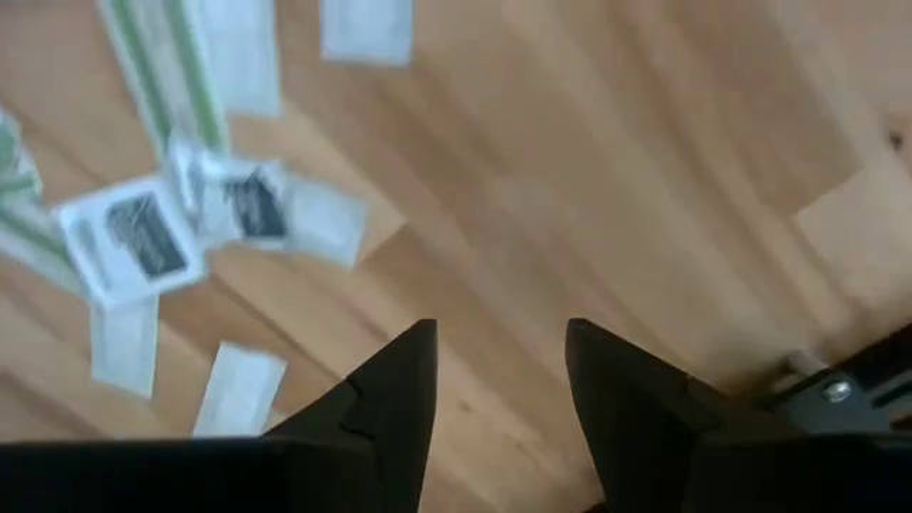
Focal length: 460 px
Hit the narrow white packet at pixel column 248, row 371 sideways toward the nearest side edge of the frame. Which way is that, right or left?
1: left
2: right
1: left
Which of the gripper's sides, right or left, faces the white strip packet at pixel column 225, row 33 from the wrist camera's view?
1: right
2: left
2: left
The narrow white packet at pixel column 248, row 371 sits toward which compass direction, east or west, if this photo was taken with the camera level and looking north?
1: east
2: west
2: west
